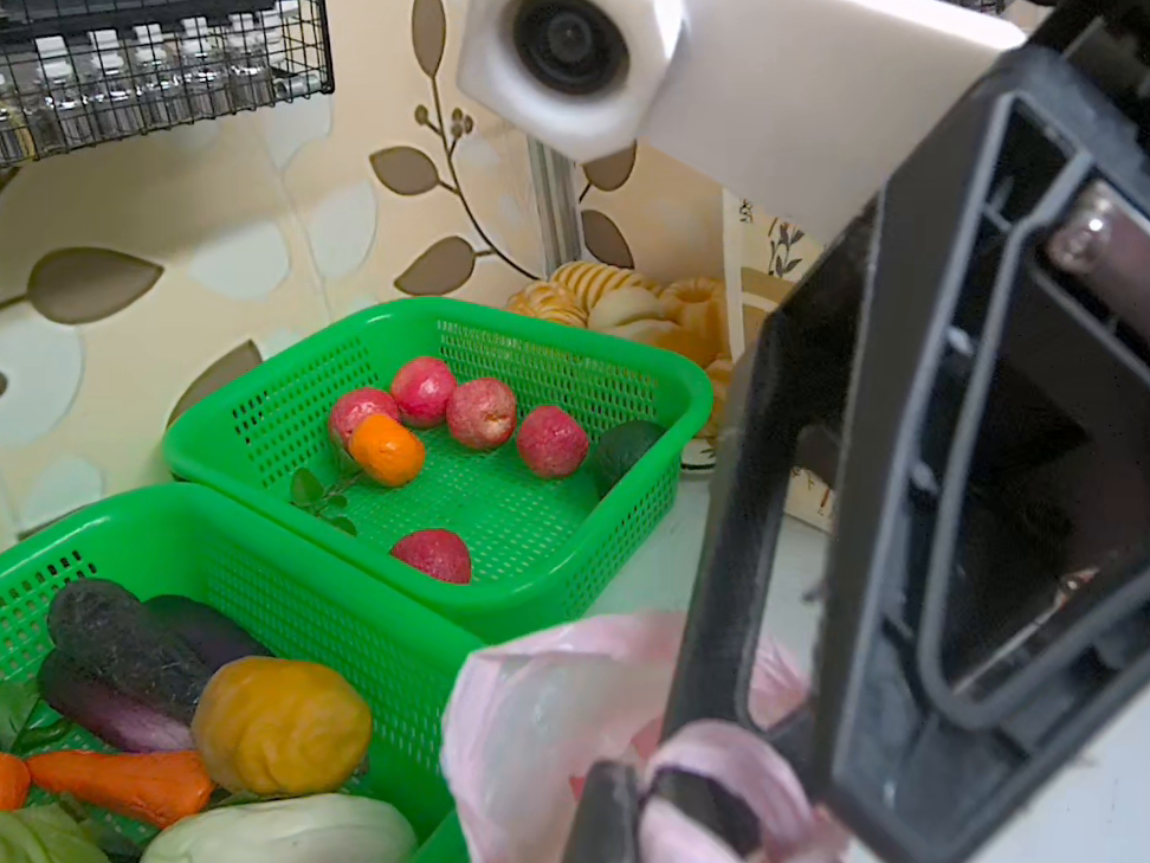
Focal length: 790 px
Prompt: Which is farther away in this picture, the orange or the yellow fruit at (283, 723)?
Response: orange

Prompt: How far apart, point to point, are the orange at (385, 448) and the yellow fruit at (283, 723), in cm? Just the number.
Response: 26.0

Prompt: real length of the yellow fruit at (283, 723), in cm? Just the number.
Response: 8.5

